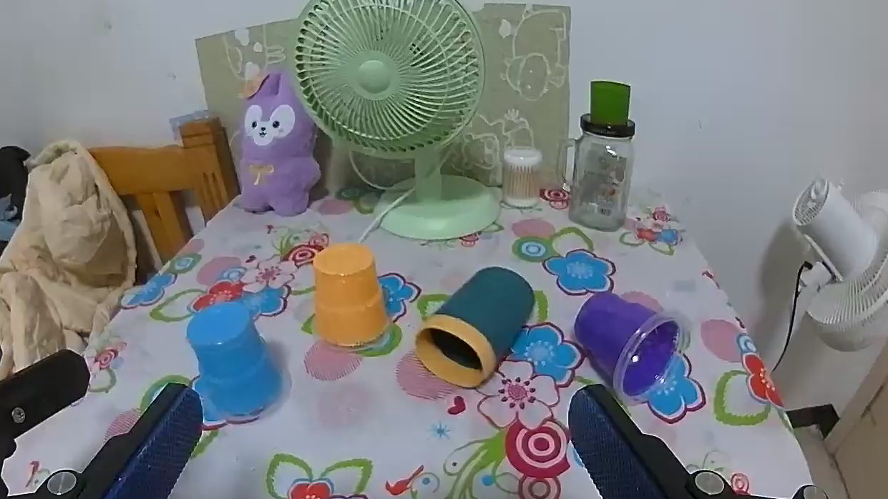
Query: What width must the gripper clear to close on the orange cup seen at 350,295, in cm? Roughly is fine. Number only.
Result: 6
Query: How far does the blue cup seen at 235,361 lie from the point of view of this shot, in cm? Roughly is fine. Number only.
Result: 31
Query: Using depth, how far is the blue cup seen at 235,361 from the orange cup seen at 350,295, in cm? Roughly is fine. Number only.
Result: 11
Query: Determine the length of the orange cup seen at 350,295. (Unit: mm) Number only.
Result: 93
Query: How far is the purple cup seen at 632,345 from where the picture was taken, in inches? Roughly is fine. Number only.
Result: 11
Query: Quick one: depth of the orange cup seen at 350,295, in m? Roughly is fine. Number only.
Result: 0.37
